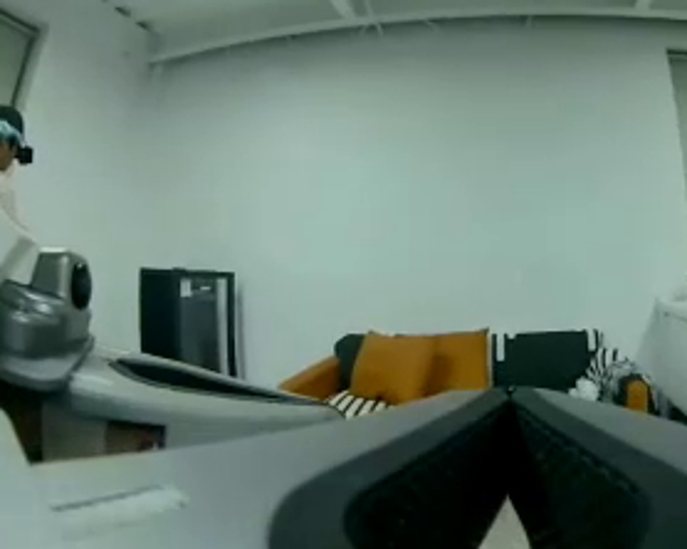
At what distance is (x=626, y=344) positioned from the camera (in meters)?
1.584

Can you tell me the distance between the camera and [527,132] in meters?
1.676

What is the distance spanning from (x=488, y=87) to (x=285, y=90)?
51.32 inches

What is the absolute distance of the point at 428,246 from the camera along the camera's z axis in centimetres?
202.7

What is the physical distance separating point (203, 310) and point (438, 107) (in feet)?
6.791

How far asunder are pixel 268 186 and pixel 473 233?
1.329 metres

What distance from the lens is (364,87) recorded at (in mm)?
2092

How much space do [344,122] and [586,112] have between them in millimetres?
1395

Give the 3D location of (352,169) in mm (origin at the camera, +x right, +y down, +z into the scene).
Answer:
(30, -598, 2179)

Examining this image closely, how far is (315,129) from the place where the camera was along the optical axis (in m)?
2.270

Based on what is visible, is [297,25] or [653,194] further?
[297,25]

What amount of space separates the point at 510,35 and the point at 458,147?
711 mm

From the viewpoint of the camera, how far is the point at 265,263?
253.9 centimetres

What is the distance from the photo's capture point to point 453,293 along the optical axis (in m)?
2.004

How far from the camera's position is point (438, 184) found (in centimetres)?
195.0

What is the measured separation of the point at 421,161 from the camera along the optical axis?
1.979 m

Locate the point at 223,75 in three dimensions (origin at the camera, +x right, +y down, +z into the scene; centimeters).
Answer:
(-92.9, -133.2, 257.6)

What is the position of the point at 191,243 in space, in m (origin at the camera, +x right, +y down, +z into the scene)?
(-1.083, -0.193, 2.827)

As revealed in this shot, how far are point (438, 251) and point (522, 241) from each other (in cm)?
46.4
